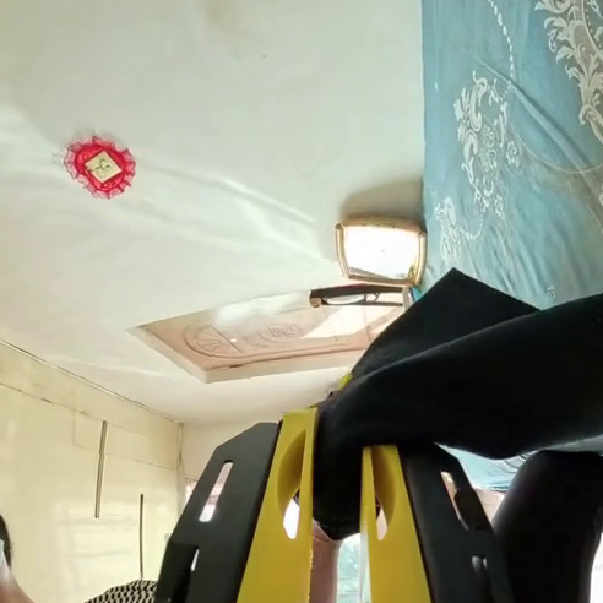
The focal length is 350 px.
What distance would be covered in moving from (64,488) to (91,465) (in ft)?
1.377

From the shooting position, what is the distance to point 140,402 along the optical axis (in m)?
3.849

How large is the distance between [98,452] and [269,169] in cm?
330.1

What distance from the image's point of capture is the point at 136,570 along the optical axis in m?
2.868

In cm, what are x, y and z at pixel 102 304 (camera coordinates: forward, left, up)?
(219.1, 133.6, 6.2)

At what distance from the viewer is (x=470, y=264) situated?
0.910 meters

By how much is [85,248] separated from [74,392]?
6.809 feet

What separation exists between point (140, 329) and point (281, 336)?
1.123m

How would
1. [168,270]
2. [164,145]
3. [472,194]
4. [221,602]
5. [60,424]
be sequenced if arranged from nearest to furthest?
1. [221,602]
2. [472,194]
3. [164,145]
4. [168,270]
5. [60,424]

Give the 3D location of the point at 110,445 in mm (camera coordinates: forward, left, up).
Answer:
(3287, 2158, -1413)

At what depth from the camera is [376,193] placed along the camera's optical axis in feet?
4.978

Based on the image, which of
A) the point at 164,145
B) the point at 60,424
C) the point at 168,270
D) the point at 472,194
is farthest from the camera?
the point at 60,424

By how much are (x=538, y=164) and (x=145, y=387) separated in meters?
3.796

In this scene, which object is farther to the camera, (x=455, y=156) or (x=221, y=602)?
(x=455, y=156)

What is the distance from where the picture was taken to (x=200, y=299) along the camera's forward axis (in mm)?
2216

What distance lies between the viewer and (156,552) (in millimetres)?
3208

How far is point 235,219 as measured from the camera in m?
1.673

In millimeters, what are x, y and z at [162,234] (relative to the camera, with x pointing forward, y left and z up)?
(1727, 692, 366)

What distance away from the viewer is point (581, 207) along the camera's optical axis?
34.8 centimetres

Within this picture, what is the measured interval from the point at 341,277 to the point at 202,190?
90.5 cm

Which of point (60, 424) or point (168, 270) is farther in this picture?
point (60, 424)

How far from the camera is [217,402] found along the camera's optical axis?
381.4cm

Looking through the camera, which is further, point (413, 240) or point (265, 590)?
point (413, 240)
